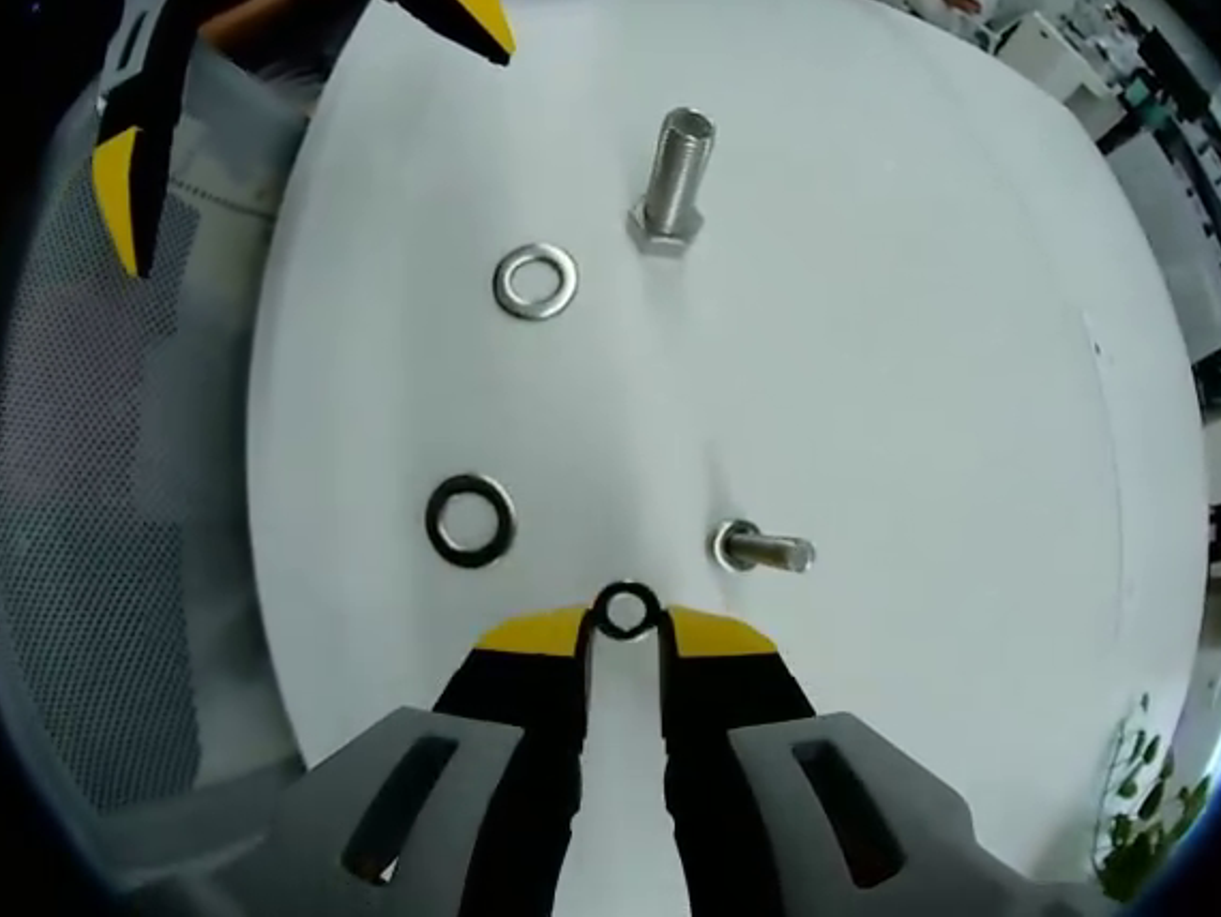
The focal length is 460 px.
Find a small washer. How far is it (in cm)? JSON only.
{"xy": [549, 253], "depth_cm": 18.5}
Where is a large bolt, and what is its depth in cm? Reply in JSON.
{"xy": [662, 221], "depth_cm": 17.3}
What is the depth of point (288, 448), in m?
0.163
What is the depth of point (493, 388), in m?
0.172
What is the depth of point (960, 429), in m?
0.179
